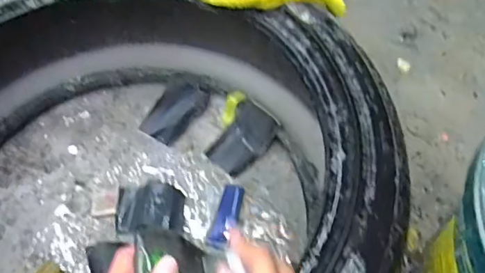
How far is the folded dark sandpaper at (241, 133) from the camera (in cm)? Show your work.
Edge pixels: (265, 111), (222, 168)
Real span across the line of sight ≈ 11.2 cm
Span in pixels = √((265 - 222)² + (168 - 111)²) = 71 px
Focal length ≈ 500 px
Distance from the camera = focal length · real span / span in pixels = 500 · 11.2 / 71 = 78.9 cm
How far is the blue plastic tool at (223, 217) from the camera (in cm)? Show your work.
Edge pixels: (238, 185), (215, 248)
Real span across the line of sight ≈ 9.9 cm
Span in pixels = √((238 - 215)² + (248 - 185)²) = 67 px
Distance from the camera = focal length · real span / span in pixels = 500 · 9.9 / 67 = 73.9 cm
